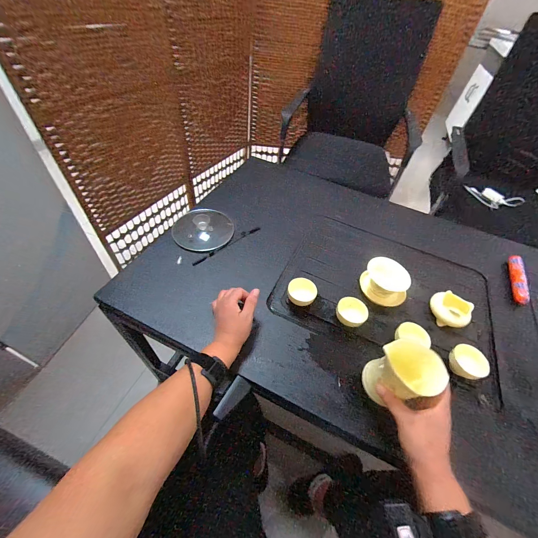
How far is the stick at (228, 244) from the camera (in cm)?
64.7
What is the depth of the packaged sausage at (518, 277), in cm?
65.6
